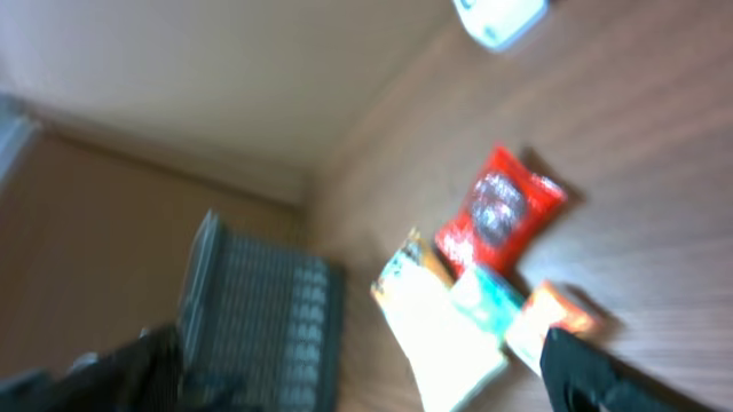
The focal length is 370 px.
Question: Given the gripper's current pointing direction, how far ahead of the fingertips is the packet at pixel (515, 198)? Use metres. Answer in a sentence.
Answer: The approach-axis offset between the TCP and the packet at pixel (515, 198) is 0.285 m.

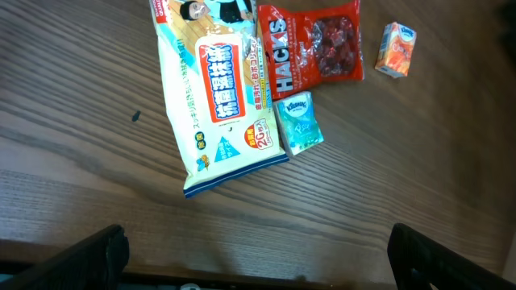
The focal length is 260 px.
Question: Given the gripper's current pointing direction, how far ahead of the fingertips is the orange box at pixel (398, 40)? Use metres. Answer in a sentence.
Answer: The approach-axis offset between the TCP and the orange box at pixel (398, 40) is 0.372 m.

